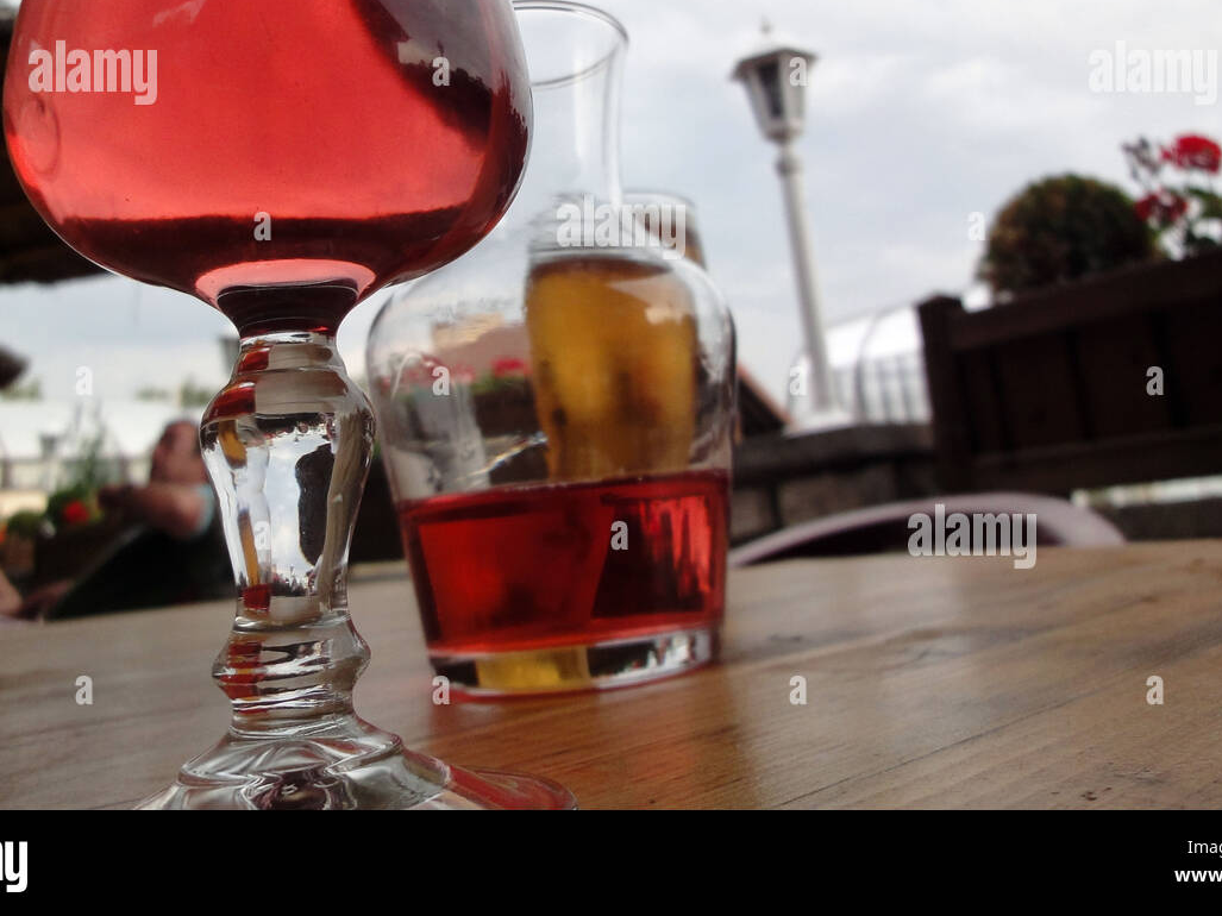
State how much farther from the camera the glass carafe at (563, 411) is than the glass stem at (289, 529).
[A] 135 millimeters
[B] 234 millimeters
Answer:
A
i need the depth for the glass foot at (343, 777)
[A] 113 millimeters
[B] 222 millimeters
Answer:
B
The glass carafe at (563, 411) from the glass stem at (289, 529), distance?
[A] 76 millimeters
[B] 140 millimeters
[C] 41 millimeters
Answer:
B
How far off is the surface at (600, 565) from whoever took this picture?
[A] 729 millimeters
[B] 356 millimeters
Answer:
B
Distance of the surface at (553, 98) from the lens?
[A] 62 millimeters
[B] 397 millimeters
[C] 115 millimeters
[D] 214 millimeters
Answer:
B
